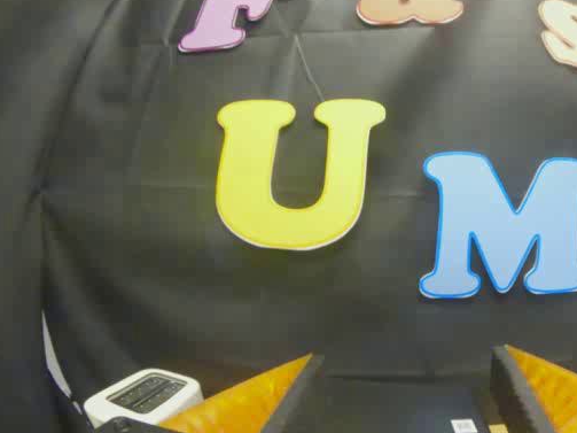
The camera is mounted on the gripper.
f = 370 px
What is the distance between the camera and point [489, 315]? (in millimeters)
Roughly 596 mm
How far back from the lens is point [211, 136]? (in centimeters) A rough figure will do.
Roughly 76 cm
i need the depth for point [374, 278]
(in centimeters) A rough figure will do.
Roughly 66 cm
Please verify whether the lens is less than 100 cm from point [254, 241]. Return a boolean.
True
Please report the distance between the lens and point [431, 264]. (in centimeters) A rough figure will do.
Roughly 63 cm
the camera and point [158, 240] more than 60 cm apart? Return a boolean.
True
